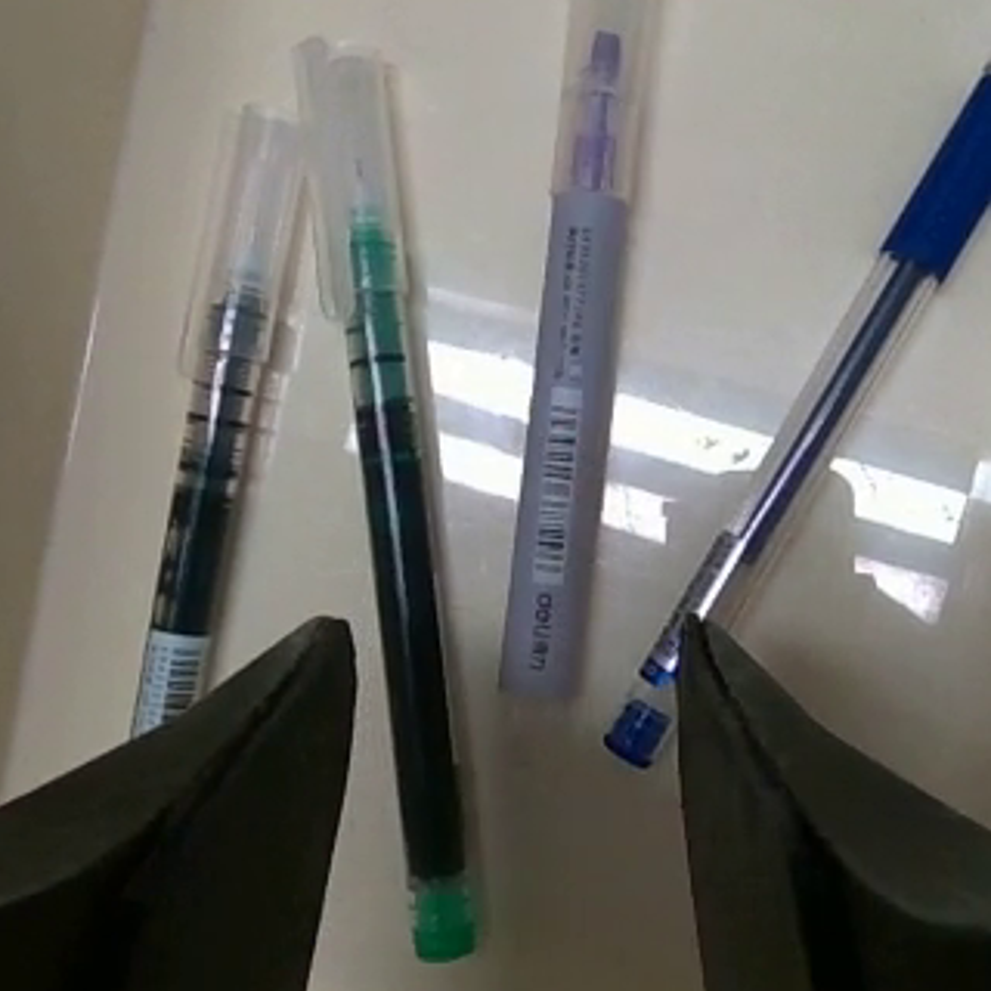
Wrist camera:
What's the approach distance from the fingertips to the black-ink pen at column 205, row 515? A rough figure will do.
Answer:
4 centimetres
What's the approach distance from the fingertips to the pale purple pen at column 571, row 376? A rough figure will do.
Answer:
5 centimetres
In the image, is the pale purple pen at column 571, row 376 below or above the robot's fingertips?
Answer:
above
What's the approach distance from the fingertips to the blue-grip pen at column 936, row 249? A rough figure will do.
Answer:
6 centimetres
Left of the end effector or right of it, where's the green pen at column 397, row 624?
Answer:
left
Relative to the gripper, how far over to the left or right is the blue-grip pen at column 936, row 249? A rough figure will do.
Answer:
6 centimetres to the right
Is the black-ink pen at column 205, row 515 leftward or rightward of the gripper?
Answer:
left
